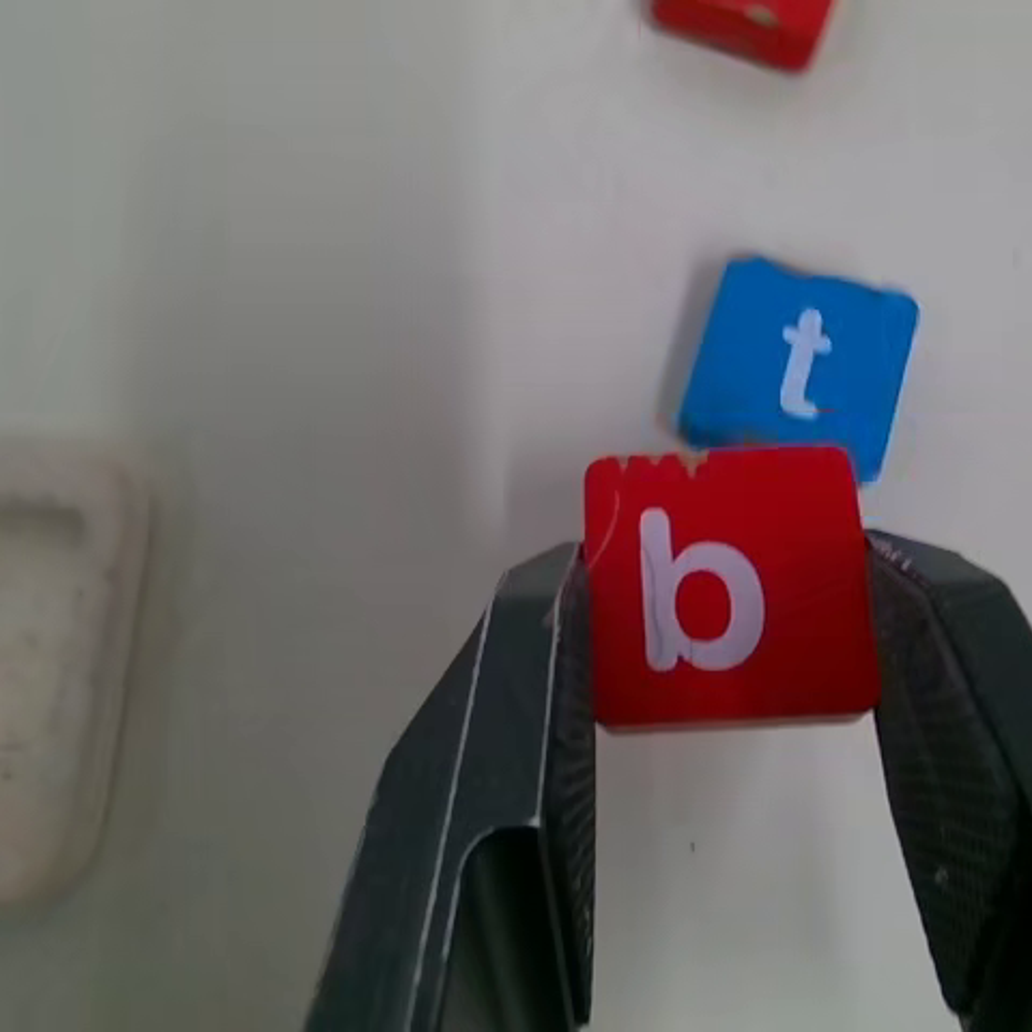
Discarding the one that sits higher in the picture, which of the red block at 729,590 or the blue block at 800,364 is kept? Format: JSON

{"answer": "the red block"}

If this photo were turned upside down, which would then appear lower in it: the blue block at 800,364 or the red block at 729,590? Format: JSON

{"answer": "the blue block"}

